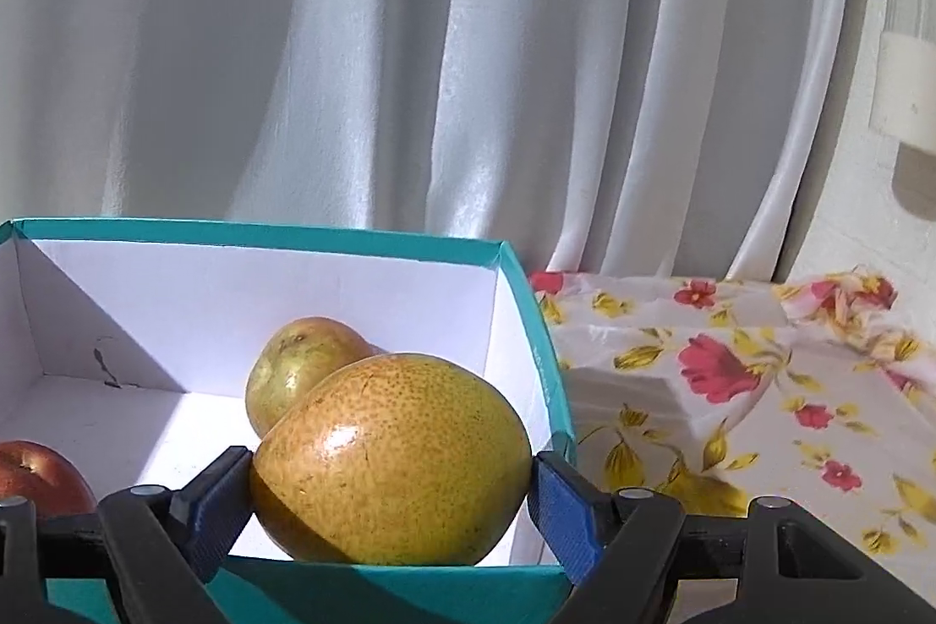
The red apple should sit in the middle of the final image. Trimming is not allowed, only adding canvas: which side, left or right? Left.
If I exchange the positions of the speckled yellow pear and the red apple, which way does the red apple travel in this photo, left or right? Right.
